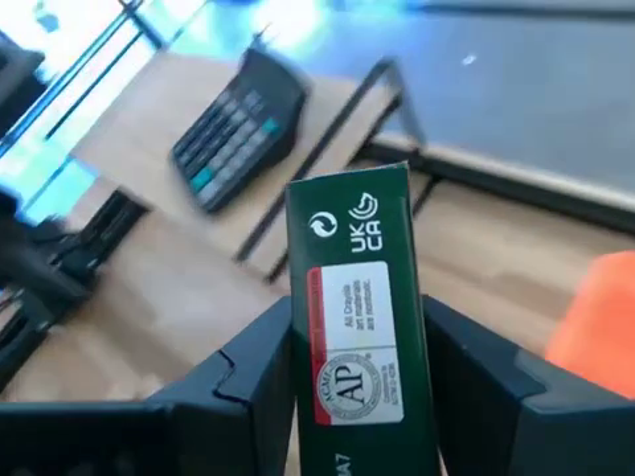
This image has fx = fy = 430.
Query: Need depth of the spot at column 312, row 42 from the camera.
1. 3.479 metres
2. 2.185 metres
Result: 2.
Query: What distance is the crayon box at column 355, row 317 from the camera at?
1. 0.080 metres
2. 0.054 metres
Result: 1.
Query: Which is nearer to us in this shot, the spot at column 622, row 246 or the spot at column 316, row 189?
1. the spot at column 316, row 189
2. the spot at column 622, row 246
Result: 1.
